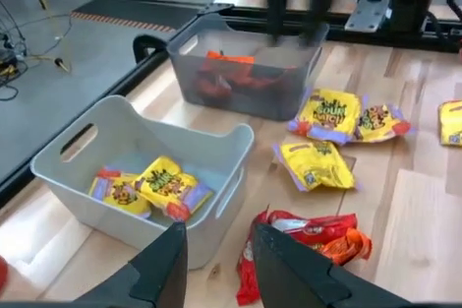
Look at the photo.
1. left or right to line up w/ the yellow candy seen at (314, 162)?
right
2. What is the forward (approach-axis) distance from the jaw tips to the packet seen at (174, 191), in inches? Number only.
8.6
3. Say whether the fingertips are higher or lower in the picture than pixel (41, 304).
higher
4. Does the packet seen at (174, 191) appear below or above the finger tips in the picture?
above
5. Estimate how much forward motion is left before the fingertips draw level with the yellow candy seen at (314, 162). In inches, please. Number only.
9.2
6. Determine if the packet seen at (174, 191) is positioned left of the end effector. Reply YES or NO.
YES
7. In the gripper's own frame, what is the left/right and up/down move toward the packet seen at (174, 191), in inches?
1.1 left; 2.8 down
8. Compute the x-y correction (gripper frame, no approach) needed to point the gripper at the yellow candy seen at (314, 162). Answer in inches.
4.8 right; 1.8 down
